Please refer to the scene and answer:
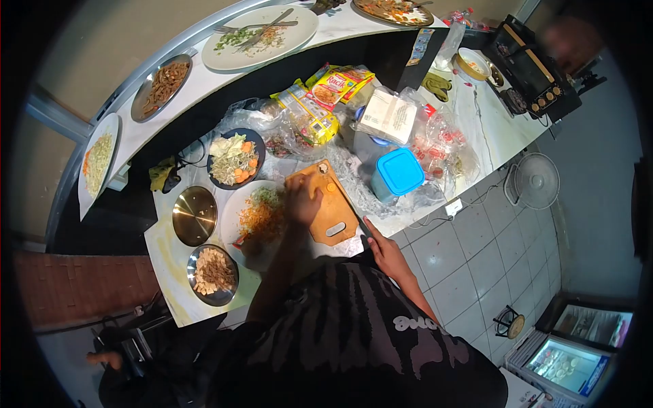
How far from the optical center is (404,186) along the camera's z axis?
1.450 ft

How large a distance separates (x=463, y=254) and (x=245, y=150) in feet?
5.618

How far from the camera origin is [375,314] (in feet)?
0.894

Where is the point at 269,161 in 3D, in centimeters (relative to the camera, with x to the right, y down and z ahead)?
(-18.5, -15.1, 61.3)

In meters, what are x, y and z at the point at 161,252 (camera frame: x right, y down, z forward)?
(-0.632, 0.160, 0.589)

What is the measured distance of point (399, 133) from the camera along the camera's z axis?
14.93 inches

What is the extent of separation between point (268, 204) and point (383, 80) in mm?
564

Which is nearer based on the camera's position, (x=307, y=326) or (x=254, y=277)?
(x=307, y=326)

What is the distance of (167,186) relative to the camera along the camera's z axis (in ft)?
1.999

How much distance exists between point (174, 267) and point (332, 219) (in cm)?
59.1

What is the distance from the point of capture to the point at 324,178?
58.5 centimetres

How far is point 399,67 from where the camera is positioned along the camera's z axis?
0.494m

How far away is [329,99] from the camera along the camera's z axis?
57.1 centimetres

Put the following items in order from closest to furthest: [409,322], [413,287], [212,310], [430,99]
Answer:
[409,322]
[413,287]
[212,310]
[430,99]

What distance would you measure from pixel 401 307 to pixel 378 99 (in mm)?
397

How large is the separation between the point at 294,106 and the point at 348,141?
201mm

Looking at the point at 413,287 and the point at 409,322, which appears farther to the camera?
the point at 413,287

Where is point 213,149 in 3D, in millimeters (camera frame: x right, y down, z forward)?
(-359, -188, 557)

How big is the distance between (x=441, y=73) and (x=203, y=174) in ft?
3.345

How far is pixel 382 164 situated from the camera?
0.451m

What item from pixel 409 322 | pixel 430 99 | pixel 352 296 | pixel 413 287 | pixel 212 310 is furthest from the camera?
pixel 430 99

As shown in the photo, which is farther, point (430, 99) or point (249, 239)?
point (430, 99)

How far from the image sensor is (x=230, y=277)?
22.03 inches
